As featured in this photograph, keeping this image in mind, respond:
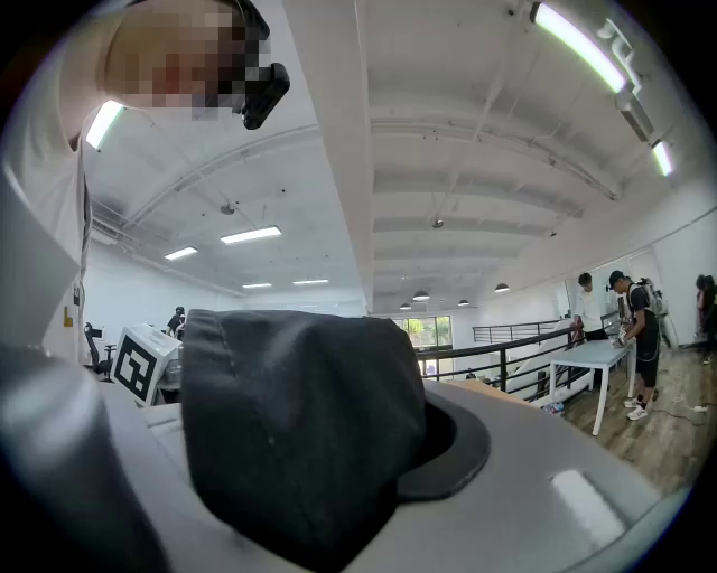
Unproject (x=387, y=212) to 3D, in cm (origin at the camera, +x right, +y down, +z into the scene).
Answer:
(63.3, -171.4, 352.0)

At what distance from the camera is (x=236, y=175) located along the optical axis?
6.787 feet

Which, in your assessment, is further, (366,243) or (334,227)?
(334,227)

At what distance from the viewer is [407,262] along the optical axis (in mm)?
5856

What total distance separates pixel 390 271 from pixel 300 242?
346.0 centimetres

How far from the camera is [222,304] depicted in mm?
5596

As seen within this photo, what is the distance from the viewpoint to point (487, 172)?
2.14 meters

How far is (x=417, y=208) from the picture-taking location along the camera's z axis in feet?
11.11

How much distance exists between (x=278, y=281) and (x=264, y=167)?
16.356ft

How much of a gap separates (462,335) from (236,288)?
10.57 meters

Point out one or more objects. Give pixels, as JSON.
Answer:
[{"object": "cloth", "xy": [291, 426]}]

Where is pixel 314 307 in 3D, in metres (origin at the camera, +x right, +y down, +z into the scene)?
(-1.758, 0.700, 6.642)

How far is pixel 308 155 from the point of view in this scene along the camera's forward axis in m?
1.99

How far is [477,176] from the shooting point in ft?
7.39

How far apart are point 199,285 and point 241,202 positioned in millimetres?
4191

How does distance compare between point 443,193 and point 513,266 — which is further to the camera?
point 513,266

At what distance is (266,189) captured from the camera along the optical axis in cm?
252.0

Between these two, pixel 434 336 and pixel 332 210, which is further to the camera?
pixel 434 336
